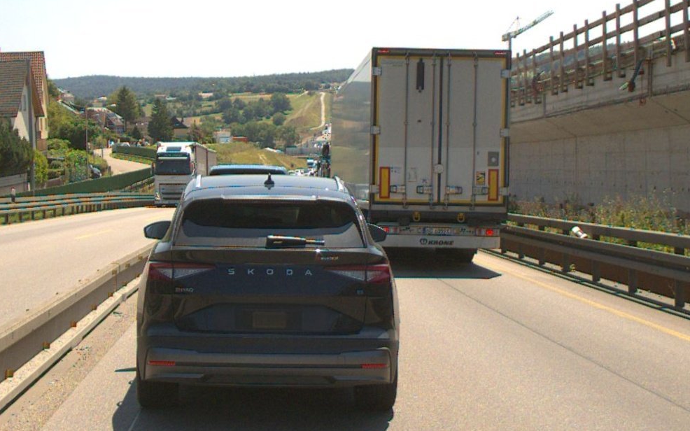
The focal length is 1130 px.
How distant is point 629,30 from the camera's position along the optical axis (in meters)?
27.6

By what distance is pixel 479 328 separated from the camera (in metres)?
12.8

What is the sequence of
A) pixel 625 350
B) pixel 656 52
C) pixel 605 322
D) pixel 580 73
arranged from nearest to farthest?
pixel 625 350 < pixel 605 322 < pixel 656 52 < pixel 580 73

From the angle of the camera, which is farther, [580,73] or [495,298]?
[580,73]

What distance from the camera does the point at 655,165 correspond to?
29.4 meters

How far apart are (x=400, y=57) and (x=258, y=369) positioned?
14256 mm

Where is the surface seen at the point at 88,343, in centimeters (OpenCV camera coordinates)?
(-255, 121, 1112)

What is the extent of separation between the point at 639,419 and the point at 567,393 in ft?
3.29

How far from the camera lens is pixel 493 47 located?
20.8 meters

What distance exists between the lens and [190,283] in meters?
6.94

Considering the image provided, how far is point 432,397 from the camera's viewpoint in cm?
860

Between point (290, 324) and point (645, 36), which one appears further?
point (645, 36)

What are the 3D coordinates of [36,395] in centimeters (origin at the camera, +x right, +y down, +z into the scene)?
(-231, 129, 834)

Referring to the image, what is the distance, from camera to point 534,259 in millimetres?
24778

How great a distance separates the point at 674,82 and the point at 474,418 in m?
18.8

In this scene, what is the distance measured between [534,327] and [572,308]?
2279 millimetres

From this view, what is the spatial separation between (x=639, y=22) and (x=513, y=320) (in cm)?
1518

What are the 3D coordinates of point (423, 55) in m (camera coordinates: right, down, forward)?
(1.44, -2.79, 20.78)

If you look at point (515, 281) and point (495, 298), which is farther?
point (515, 281)

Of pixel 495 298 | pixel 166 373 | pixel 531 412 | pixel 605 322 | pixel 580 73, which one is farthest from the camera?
pixel 580 73

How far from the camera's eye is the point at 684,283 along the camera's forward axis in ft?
59.1

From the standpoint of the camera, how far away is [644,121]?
2944 centimetres

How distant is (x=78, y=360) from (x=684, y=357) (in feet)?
18.7
